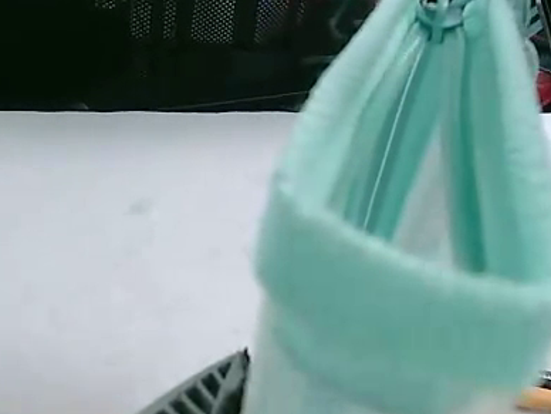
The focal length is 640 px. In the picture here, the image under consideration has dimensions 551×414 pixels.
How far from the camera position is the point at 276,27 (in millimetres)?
682

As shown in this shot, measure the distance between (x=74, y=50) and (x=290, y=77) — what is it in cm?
23.0

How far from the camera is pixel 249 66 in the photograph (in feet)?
2.317

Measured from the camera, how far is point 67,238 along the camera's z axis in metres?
0.389

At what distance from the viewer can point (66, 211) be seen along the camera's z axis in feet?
1.344

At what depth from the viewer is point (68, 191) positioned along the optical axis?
42.6cm

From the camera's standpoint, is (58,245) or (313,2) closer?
(58,245)

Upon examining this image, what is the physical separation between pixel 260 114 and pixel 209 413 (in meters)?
0.445

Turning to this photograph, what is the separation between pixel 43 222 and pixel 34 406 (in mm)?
136

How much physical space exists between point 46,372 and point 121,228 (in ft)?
0.374

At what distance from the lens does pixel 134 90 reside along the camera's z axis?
2.274 feet

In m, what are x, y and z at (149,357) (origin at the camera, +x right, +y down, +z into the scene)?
(-0.064, 0.076, 0.323)

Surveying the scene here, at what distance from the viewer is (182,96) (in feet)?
2.336

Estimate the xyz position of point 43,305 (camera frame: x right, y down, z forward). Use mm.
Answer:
(-124, 52, 345)

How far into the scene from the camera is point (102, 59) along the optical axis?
0.664m

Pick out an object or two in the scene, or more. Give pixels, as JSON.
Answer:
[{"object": "pouch", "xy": [408, 265]}]
